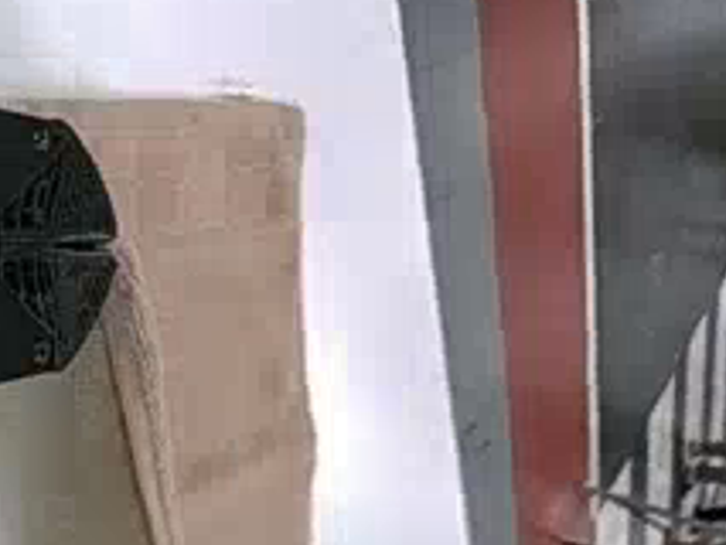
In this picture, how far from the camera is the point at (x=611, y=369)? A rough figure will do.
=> about 3.84 m
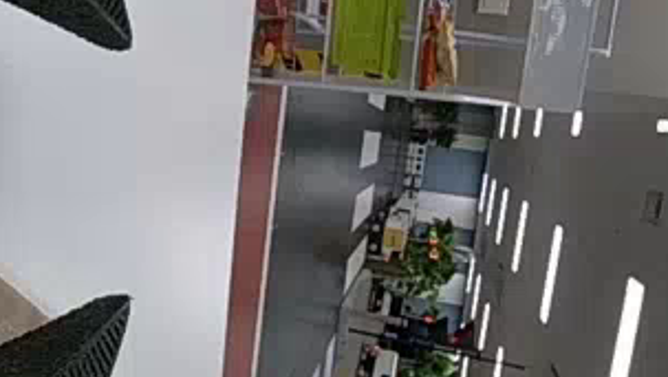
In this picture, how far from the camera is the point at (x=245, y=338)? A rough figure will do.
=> about 3.09 m
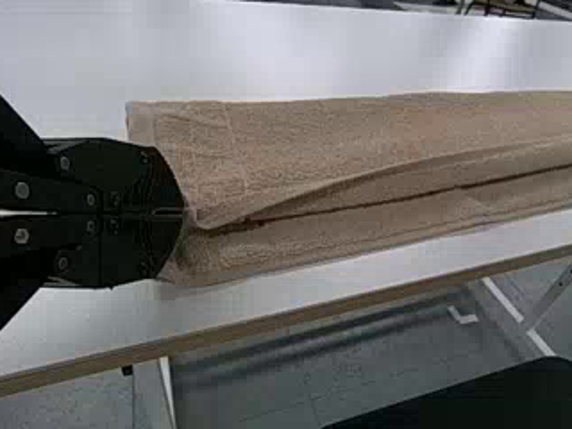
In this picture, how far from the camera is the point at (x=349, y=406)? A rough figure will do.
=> about 0.98 m
